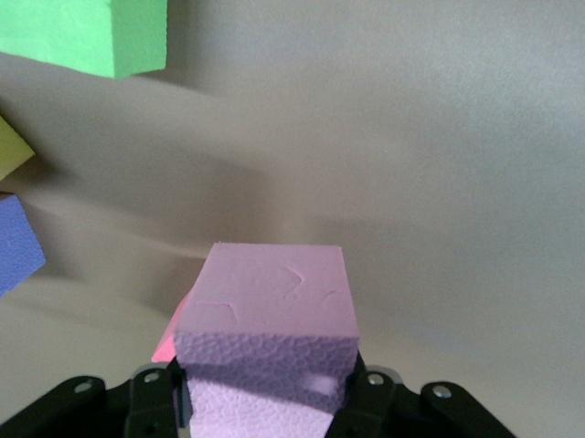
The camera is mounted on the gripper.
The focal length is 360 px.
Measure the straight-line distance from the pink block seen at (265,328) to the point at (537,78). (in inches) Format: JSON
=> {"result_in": 8.2}
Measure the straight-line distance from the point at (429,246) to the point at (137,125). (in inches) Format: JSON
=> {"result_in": 8.6}
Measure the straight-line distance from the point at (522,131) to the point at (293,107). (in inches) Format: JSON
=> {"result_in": 5.6}
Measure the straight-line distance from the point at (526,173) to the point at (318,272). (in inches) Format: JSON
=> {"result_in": 6.8}
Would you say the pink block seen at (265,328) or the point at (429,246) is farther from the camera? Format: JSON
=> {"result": "point at (429,246)"}
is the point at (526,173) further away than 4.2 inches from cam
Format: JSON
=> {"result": true}
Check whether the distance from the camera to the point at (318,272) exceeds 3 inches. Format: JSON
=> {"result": true}
